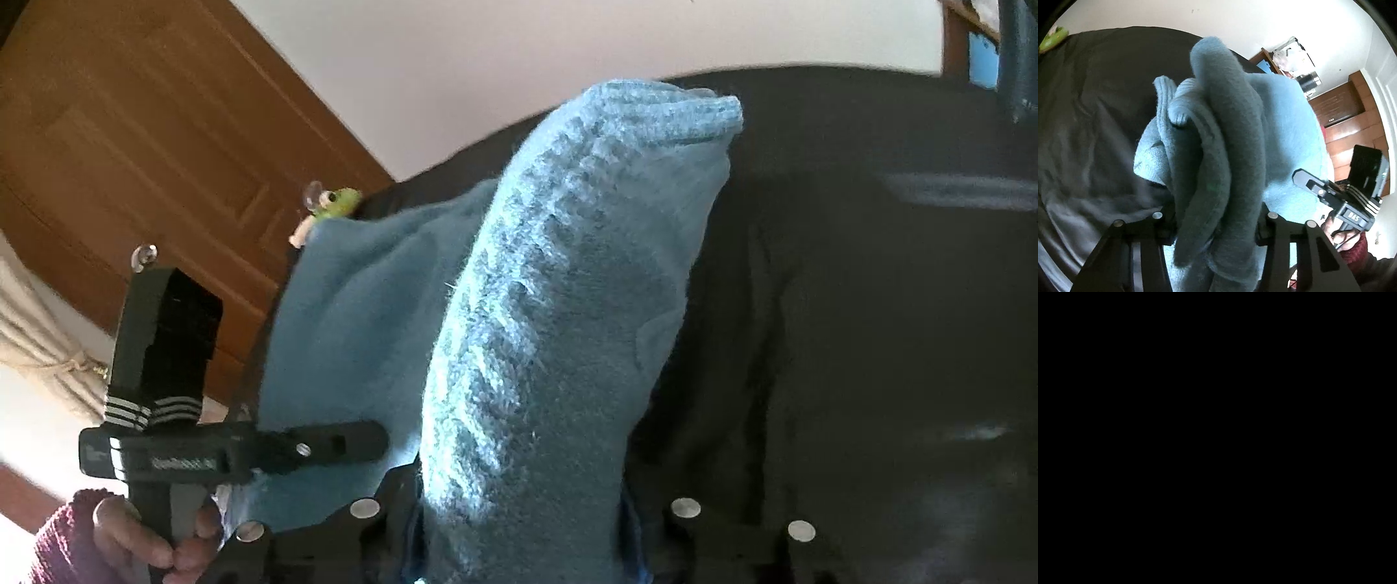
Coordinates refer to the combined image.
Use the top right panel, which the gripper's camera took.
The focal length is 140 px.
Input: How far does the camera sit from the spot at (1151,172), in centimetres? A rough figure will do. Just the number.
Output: 10
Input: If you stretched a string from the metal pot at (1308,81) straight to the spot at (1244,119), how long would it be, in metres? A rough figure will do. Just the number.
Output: 0.59
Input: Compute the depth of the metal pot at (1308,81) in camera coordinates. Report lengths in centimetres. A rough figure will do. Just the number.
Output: 42
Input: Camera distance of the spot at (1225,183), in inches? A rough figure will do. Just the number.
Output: 3
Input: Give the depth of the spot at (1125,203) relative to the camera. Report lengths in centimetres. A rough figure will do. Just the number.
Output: 9
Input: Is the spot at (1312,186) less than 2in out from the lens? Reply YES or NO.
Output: NO.
